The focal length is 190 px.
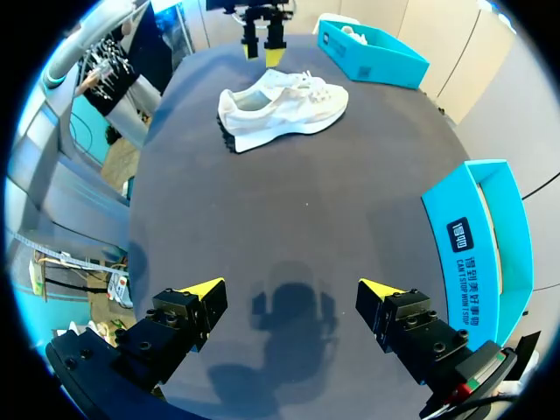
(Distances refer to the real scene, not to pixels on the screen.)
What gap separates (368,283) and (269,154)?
0.305 metres

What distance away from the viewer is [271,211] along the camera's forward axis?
1.011 ft

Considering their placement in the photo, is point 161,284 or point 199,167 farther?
point 199,167

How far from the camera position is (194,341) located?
6.2cm

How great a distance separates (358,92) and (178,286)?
25.21 inches

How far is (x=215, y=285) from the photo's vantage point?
0.313 ft

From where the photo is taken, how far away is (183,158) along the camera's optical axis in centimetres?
34.6

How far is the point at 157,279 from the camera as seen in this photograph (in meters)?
0.266

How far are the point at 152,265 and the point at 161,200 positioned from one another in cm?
13.5

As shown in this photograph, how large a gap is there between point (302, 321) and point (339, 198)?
0.216 meters

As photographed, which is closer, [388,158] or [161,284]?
[161,284]

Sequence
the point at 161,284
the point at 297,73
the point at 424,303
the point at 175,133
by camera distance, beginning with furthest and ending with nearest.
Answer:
the point at 297,73
the point at 175,133
the point at 161,284
the point at 424,303

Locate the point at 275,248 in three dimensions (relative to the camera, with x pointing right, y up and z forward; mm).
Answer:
(-27, -52, 289)

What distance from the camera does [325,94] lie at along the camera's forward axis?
311mm

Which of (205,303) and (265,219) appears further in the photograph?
(265,219)

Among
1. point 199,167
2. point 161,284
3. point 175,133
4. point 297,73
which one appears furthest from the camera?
point 297,73

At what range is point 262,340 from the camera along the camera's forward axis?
24.2cm

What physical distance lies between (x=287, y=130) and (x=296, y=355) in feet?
1.346

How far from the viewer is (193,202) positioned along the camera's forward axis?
31.4 cm

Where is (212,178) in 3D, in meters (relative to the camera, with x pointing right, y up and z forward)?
(-0.155, 0.071, 0.329)

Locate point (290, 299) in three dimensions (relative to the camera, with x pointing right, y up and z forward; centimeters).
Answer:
(-0.3, -13.0, 26.4)

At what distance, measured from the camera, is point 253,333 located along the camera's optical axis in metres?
0.245

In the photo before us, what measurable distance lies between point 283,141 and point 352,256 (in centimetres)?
25.7
